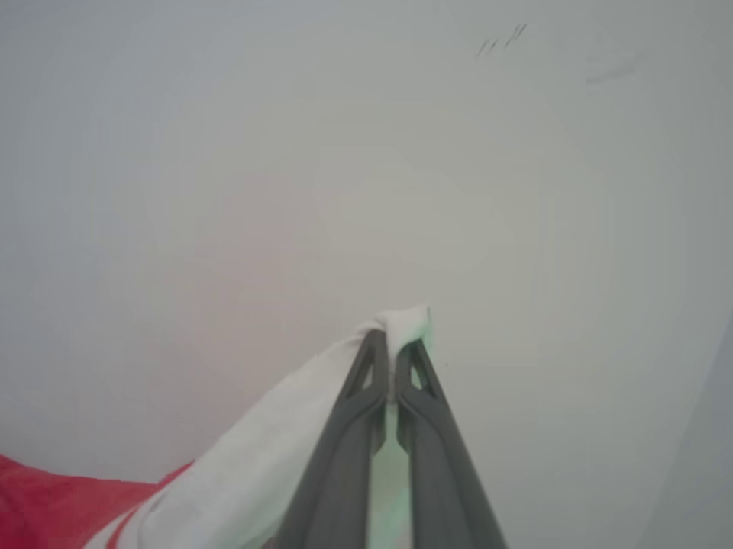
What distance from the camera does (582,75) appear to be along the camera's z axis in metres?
0.296

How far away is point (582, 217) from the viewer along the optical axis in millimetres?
316

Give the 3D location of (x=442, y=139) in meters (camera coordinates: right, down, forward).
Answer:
(0.066, -0.117, 0.323)

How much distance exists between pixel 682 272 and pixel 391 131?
283mm

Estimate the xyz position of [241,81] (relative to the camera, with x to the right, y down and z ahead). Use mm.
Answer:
(-112, -175, 345)

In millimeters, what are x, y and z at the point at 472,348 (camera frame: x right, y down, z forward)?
(103, 72, 364)

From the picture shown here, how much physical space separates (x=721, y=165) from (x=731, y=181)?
0.052 feet

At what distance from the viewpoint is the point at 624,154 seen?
300mm

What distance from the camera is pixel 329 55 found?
32.8cm

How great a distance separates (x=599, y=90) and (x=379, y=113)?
18.3 centimetres

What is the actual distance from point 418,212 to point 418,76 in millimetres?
116

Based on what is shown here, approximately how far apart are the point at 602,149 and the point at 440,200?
14.1cm

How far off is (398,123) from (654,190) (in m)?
0.225

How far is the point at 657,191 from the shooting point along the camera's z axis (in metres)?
0.301

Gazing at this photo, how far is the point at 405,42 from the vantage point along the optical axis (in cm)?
31.7

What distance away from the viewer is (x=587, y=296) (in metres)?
0.331

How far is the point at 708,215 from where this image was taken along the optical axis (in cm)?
29.8

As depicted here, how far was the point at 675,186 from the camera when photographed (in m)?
0.298
